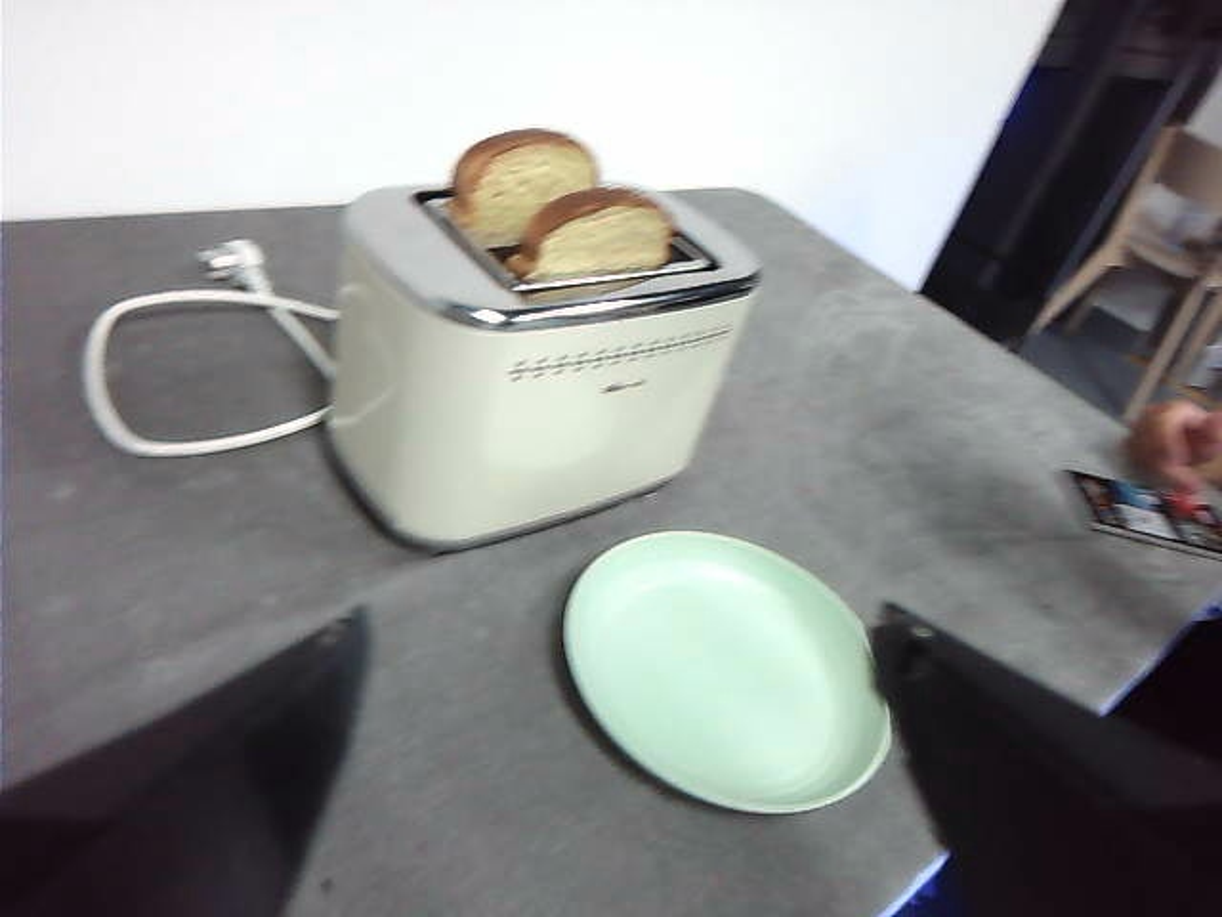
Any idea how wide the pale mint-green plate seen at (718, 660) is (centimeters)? Approximately 20.3 centimetres.
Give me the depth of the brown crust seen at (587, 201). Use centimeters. Approximately 45.9 centimetres.
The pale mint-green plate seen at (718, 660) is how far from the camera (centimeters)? Approximately 52.6 centimetres.
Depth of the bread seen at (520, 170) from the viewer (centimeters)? Approximately 51.6 centimetres.
